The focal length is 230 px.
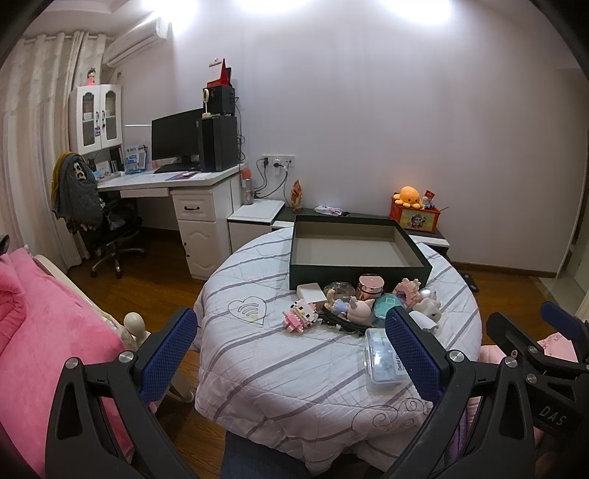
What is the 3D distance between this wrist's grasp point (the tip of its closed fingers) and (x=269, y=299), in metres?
0.27

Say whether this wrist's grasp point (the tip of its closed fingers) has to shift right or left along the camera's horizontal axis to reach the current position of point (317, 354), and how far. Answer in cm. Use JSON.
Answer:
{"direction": "right", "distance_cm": 4.0}

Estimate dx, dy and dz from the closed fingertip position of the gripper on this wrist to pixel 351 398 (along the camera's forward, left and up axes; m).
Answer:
(0.091, -0.077, -0.154)

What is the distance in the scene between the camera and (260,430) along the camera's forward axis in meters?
0.26

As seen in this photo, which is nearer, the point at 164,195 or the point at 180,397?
the point at 180,397

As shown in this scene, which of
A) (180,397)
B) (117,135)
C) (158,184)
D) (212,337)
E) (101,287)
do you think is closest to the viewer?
(212,337)

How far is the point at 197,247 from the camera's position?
55.42 inches

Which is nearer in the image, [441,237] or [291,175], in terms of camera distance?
[441,237]

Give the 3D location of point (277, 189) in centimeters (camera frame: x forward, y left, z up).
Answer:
(167.5, 8.8, 40.0)

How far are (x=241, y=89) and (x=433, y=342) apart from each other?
177.9 cm

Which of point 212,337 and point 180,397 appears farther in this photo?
point 180,397

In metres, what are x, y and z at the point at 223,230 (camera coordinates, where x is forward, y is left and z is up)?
(1.403, 0.419, 0.078)

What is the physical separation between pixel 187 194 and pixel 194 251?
0.40 m

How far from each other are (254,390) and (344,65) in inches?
67.44

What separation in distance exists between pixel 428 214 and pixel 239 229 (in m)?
1.27

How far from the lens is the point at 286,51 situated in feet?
3.84

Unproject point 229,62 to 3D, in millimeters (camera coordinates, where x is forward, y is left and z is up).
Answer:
(1263, 450, 1355)

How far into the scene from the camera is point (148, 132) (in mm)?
1661

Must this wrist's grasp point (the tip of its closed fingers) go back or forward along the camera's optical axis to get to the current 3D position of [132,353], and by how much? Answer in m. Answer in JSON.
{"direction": "back", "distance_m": 0.066}

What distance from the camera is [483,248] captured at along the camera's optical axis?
1.48 meters

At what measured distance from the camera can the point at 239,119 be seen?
1.48 metres

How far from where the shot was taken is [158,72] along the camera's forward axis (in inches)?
53.19

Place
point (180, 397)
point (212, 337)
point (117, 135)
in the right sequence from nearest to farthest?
point (212, 337) → point (180, 397) → point (117, 135)

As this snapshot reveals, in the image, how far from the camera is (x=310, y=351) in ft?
0.95

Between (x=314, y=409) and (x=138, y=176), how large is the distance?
2011 millimetres

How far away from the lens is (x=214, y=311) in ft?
1.17

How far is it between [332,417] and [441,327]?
0.24m
